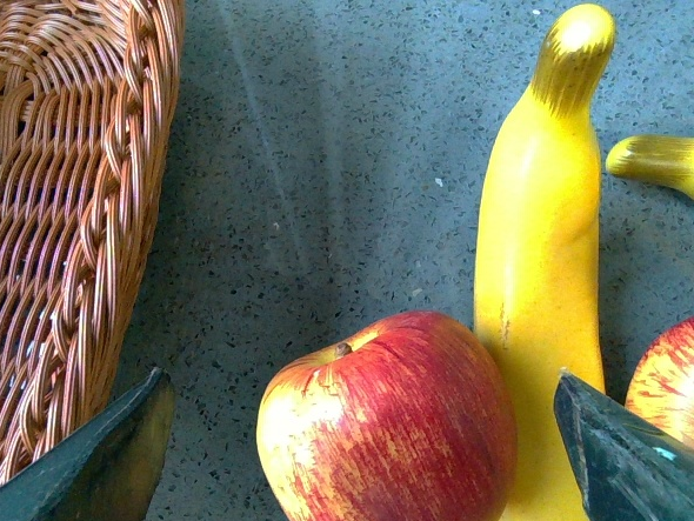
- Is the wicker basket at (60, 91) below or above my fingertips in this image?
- above
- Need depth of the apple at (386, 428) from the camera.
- approx. 0.11 meters
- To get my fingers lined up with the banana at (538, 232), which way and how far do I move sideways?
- 0.06 meters right
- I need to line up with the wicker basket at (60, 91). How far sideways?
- 0.13 meters left
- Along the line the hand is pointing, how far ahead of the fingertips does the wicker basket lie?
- approx. 0.15 meters
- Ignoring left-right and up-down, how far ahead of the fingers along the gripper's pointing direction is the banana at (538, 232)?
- approx. 0.06 meters
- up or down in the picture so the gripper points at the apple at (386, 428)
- down
